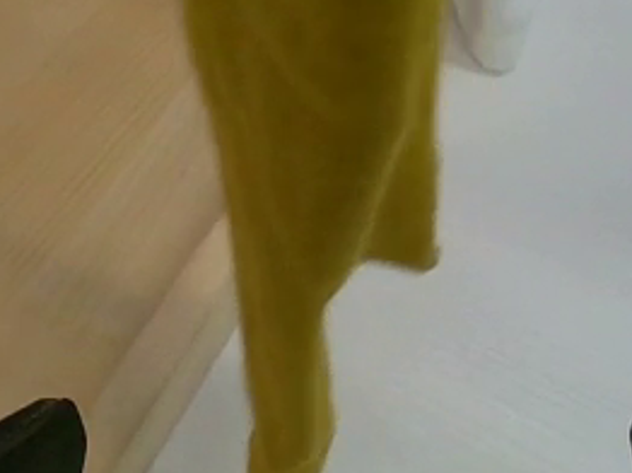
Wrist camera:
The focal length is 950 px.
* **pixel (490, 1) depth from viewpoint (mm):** 444
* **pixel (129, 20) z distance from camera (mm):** 453
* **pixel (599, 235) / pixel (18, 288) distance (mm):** 250
